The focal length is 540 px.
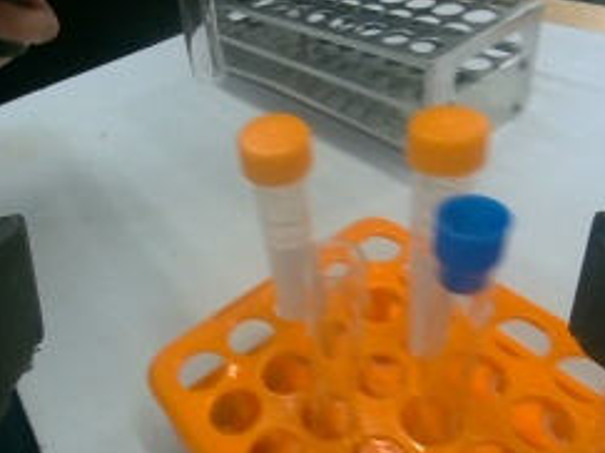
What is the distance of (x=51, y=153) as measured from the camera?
1.413 feet

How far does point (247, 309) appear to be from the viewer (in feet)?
0.69

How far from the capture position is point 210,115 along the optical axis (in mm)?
444

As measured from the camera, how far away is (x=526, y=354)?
0.18m

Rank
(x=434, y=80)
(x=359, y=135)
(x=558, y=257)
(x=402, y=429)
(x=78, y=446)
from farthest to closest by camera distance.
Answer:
(x=359, y=135)
(x=434, y=80)
(x=558, y=257)
(x=78, y=446)
(x=402, y=429)

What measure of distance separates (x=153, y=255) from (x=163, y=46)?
1.105ft

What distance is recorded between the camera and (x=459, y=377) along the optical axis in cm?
16.5

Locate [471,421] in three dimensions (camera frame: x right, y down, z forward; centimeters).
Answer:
(5.1, 5.9, 16.7)

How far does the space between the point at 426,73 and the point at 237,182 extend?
0.458 feet

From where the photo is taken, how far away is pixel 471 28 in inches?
12.72

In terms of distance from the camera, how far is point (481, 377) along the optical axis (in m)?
0.18

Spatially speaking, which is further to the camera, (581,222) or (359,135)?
(359,135)

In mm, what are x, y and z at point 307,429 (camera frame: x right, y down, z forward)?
(1, 65, 173)

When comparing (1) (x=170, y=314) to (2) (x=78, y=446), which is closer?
(2) (x=78, y=446)

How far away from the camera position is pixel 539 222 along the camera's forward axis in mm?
300

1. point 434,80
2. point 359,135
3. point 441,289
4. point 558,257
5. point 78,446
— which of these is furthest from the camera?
point 359,135

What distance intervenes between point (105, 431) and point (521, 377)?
0.565ft

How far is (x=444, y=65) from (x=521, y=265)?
0.379 feet

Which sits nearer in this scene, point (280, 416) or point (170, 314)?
point (280, 416)

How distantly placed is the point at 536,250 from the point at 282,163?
7.36 inches

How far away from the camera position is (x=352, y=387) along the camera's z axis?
0.18 meters

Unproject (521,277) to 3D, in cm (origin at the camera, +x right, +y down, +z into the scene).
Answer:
(10.7, 2.5, 27.2)

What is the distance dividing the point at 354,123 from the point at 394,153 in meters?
0.04
